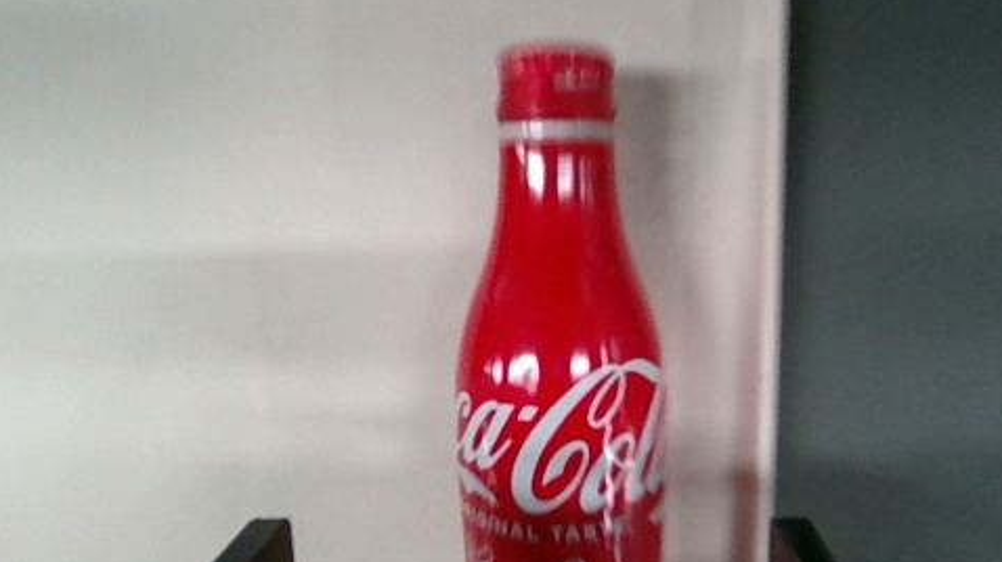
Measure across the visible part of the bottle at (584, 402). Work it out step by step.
True size ≈ 5.0 cm
Edges: (457, 403), (663, 402)
Size in pixels = sqrt((663 - 457)^2 + (403 - 402)^2) = 206 px
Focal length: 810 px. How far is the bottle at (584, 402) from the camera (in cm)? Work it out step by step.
Depth = focal length * true size / size in pixels = 810 * 5.0 / 206 = 19.7 cm
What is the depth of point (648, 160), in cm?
23.4
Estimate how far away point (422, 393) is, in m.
0.248
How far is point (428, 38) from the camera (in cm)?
24.0
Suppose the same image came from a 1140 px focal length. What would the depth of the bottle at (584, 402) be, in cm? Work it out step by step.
Depth = focal length * true size / size in pixels = 1140 * 5.0 / 206 = 27.7 cm
